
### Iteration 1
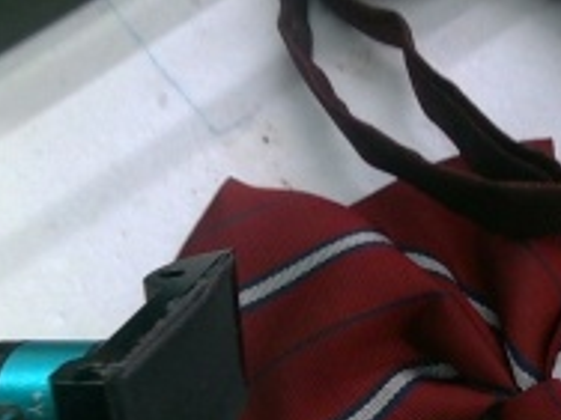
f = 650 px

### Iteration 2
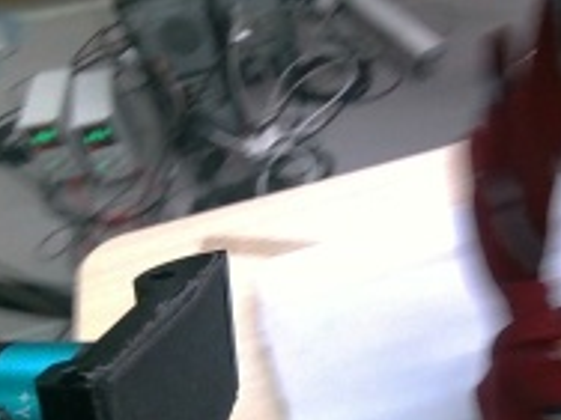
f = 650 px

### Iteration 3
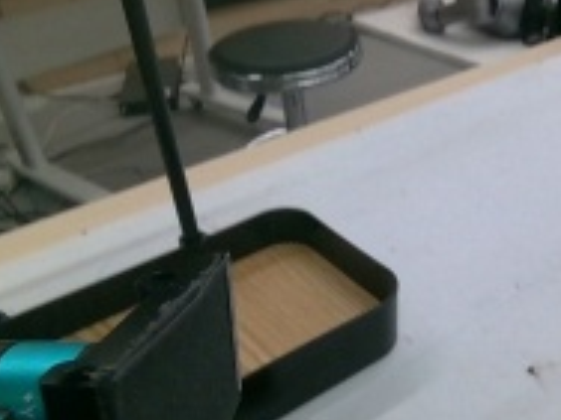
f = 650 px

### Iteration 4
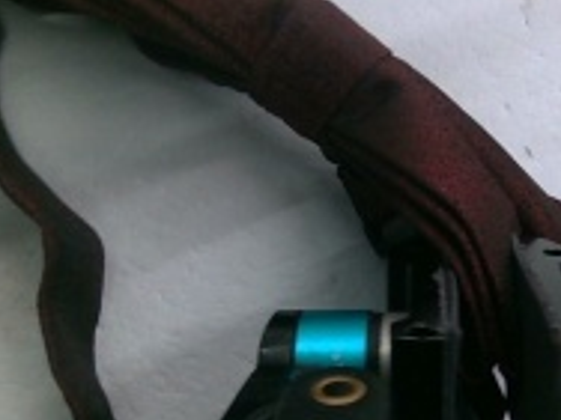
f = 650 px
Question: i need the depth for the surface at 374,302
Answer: 11.6 cm

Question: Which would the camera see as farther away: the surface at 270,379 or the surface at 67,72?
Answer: the surface at 67,72

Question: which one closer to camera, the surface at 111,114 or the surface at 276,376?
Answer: the surface at 276,376

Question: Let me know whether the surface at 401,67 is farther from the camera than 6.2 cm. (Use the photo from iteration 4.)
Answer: yep

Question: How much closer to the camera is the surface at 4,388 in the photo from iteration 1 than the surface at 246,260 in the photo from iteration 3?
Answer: 25.8 cm

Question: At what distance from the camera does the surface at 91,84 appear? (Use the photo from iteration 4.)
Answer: 12.6 cm

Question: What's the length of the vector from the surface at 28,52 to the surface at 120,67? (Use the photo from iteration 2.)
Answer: 51.3 cm

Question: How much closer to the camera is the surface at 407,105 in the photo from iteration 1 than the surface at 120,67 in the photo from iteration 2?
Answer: 150.6 cm

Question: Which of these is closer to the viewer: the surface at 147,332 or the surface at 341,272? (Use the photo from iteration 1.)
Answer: the surface at 147,332

